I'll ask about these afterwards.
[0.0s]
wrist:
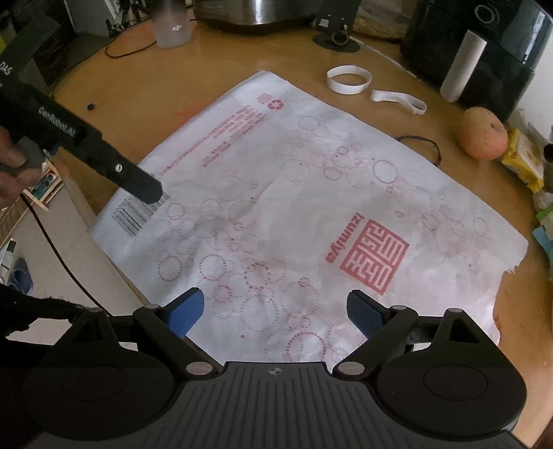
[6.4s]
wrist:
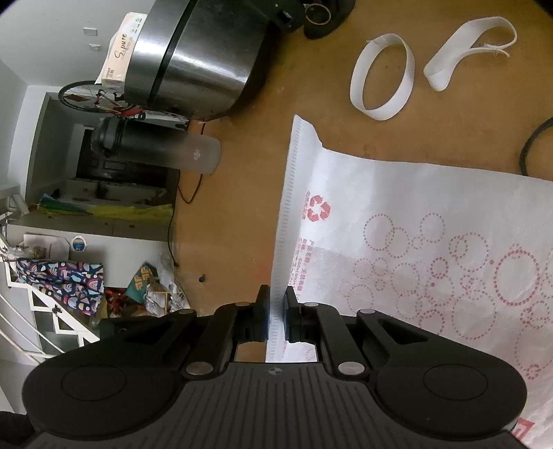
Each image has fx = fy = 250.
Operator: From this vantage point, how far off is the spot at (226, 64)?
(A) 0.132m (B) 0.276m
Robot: B
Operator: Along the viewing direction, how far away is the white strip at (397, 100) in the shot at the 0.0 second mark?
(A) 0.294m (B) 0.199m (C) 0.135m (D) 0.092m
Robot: A
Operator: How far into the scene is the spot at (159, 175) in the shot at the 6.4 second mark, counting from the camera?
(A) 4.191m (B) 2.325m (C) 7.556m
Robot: A
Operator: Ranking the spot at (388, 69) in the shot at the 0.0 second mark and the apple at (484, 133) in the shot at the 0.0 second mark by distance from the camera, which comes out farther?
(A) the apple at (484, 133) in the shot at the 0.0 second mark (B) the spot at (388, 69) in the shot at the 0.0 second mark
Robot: B
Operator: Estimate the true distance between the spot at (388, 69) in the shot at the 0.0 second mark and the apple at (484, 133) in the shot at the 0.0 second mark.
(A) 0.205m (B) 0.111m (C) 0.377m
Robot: A
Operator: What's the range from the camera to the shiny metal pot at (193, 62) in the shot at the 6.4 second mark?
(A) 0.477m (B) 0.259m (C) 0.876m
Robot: B
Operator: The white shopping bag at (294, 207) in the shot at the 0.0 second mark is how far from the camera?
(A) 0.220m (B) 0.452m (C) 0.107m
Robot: A
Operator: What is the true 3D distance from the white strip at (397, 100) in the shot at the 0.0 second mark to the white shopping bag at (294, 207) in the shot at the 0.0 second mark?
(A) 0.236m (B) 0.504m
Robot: A
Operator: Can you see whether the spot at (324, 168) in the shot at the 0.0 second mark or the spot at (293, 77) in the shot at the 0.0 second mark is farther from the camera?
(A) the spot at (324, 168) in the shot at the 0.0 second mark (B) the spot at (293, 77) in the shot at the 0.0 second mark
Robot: B
